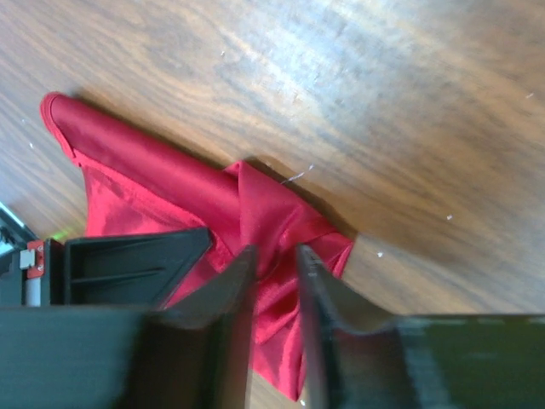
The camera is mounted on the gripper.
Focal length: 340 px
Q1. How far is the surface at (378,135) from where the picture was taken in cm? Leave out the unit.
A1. 13.1

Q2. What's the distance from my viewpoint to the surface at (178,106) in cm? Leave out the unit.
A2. 18.7

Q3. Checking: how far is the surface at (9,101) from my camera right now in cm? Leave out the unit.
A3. 31.4

